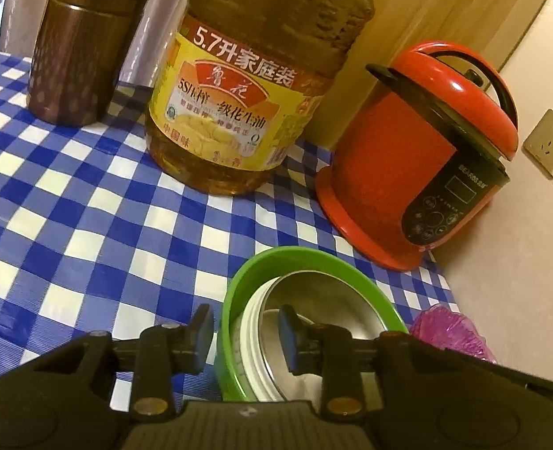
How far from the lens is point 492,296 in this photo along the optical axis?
0.42 meters

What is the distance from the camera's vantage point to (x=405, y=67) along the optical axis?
1.106 ft

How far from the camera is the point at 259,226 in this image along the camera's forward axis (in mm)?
354

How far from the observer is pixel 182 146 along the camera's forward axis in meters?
0.31

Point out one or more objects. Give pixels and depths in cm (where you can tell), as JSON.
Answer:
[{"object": "brown canister", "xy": [79, 40], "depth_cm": 24.9}, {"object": "red electric cooker", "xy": [424, 150], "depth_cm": 32.3}, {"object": "large oil bottle", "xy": [252, 84], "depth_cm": 26.3}, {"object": "green bowl", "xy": [243, 279], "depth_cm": 18.4}, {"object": "white-rimmed steel bowl", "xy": [327, 305], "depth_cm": 21.6}, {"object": "wall", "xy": [544, 239]}]

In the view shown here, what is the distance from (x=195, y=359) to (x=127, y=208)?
22.2cm

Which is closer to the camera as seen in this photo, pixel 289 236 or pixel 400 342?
pixel 400 342

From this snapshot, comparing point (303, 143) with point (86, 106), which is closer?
point (86, 106)

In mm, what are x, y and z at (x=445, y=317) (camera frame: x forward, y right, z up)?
(335, 197, -105)

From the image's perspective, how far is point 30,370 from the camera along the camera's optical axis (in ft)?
0.19

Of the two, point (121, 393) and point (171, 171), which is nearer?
point (121, 393)

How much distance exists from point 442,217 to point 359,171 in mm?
114

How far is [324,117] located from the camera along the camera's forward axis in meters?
0.52

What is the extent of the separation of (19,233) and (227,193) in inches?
8.46

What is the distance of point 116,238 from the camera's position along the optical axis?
251 millimetres

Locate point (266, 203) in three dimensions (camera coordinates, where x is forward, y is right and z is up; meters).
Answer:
(0.390, -0.012, 0.025)

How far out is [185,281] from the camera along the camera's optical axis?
25.9 centimetres

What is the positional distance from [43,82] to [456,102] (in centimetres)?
44.7
